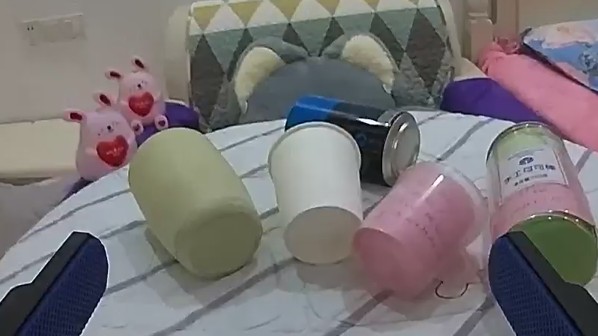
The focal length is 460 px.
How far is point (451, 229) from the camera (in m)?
0.255
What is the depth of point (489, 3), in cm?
123.9
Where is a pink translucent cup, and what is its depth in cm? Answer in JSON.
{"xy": [415, 236], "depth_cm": 24.4}
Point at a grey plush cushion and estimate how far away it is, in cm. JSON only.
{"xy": [311, 77], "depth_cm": 99.5}
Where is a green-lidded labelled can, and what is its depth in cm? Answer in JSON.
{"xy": [536, 196], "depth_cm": 23.2}
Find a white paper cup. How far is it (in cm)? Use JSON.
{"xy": [315, 158], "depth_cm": 32.0}
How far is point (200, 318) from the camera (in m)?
0.253
